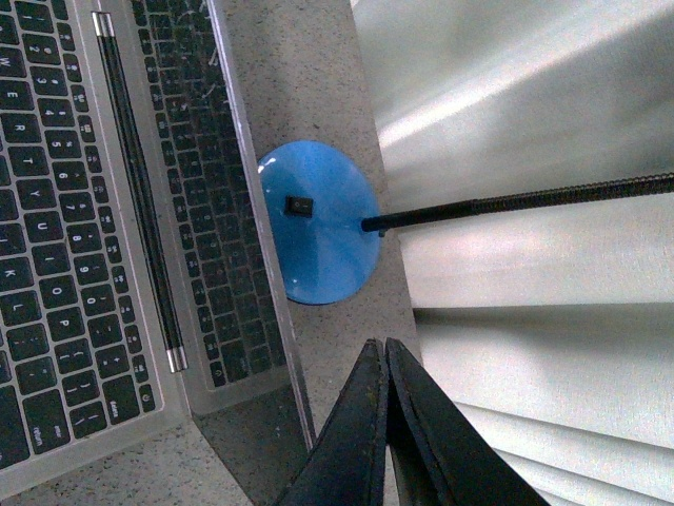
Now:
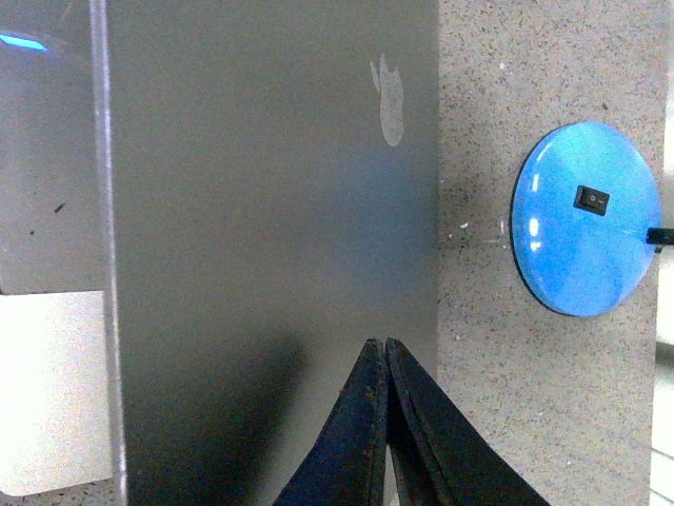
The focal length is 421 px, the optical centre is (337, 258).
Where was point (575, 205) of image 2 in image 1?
[286, 213]
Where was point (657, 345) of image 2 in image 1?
[414, 311]
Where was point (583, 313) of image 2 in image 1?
[335, 300]
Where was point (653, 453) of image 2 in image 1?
hidden
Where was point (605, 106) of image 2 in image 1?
[315, 126]
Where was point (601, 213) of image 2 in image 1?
[309, 215]
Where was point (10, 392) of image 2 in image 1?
out of view
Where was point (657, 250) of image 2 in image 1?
[381, 234]
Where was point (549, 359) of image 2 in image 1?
[311, 346]
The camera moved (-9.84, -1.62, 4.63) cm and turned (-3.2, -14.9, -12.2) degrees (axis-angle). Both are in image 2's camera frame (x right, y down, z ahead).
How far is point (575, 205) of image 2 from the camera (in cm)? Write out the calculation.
Same point in image 1: (286, 213)
Lens distortion: small
With the camera's turn undone = (286, 213) rotated by (3.2, 14.9, 12.2) degrees = (409, 191)
Disparity in x = 409 − 575 = -166 px
Pixels from centre = 409 − 337 = 72 px
Depth = (focal length × move right − pixels from centre × move ahead) ÷ disparity = (421 × (-9.84) − 72 × 4.63) ÷ (-166) = (-4142.64 − 333.36) ÷ (-166) = -4476 ÷ (-166) = 27.0 cm
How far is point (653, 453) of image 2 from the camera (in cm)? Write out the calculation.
Same point in image 1: hidden, so can't triangulate
Depth ≈ 36.0 cm
